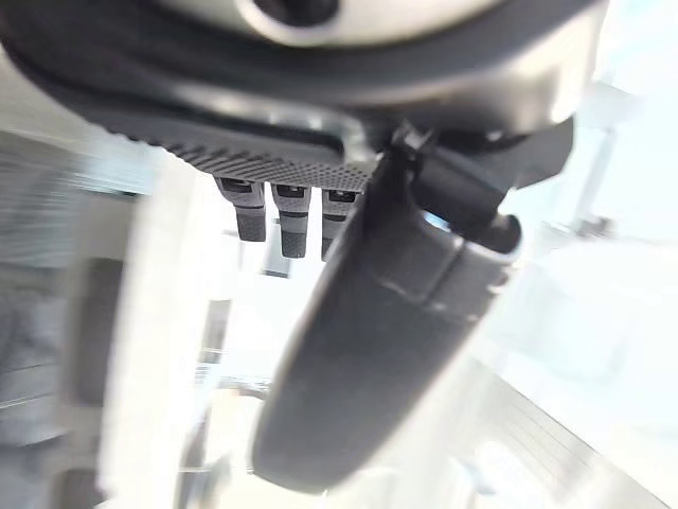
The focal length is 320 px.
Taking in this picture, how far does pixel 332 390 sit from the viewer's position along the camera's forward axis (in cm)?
6.2

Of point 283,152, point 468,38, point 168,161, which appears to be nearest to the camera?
point 468,38

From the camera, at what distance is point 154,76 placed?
0.045 meters

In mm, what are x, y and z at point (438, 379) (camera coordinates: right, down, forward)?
(15, 21, 59)

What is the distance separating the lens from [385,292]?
0.052 m

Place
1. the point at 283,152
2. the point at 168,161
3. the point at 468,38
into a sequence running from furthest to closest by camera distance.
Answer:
the point at 168,161, the point at 283,152, the point at 468,38

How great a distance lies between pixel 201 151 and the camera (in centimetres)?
6.4

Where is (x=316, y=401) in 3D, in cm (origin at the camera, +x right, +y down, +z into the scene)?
(-0.8, 2.7, 6.4)

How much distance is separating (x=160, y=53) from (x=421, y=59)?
3.5 cm

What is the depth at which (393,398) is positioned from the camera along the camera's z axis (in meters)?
0.062

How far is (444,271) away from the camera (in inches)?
1.97

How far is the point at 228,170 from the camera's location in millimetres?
79

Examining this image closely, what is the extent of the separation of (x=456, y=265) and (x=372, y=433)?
0.040 meters

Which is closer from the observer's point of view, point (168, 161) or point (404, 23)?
point (404, 23)

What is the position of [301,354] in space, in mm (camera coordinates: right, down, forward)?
(-10, 17, 61)

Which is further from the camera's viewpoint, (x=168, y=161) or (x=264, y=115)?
(x=168, y=161)

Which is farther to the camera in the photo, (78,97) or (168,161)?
(168,161)

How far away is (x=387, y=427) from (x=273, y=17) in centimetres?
7.3

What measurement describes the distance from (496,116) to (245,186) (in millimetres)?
95

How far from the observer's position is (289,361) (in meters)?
0.063

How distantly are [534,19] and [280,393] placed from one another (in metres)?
0.074

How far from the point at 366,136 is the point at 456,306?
0.107 ft

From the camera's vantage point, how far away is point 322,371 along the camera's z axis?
6.1cm
